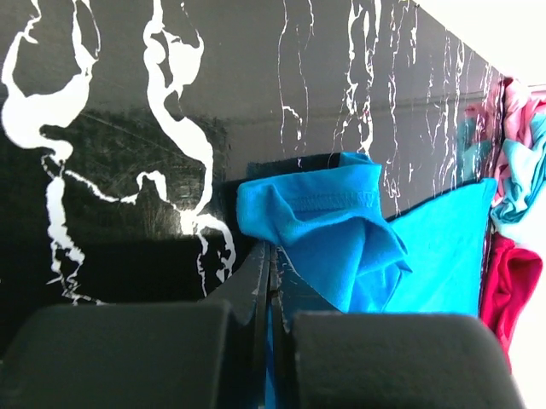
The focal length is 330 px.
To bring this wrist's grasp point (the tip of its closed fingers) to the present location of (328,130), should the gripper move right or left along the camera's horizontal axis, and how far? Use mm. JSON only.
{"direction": "right", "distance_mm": 33}

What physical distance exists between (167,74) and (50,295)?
78 millimetres

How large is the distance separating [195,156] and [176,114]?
1.7 cm

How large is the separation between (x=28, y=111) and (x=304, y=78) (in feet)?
0.395

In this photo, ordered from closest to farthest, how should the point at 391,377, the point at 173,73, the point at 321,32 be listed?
the point at 391,377
the point at 173,73
the point at 321,32

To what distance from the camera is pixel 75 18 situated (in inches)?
3.61

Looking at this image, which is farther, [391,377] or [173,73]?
[173,73]

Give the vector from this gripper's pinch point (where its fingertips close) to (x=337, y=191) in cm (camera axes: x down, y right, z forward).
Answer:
(-2.7, 3.0, 0.2)

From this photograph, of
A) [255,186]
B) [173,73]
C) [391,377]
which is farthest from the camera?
[255,186]

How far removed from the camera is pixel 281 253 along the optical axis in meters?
0.122

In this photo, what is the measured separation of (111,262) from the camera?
0.106 meters

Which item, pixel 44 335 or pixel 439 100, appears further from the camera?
pixel 439 100

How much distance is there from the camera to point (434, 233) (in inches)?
13.29

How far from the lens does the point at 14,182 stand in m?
0.086

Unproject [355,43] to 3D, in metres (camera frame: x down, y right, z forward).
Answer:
(-0.098, 0.048, 0.198)

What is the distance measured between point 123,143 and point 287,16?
0.325 feet

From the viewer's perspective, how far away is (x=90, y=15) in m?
0.094

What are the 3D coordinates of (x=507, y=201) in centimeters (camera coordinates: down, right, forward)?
(-1.0, 38.3, 54.1)

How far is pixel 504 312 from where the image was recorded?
1.877ft

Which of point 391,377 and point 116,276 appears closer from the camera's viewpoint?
point 391,377

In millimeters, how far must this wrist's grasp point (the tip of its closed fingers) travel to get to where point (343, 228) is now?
34

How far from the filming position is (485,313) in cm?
58.9

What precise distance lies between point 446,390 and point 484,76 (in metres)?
0.523

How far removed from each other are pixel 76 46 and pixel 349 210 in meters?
0.113

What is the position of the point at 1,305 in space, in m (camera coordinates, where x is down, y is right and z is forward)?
(0.026, -0.071, 0.086)

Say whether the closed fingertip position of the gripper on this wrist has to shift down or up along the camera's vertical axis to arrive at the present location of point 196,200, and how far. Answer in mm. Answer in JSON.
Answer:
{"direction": "up", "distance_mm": 22}

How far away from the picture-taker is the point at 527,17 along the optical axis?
307 mm
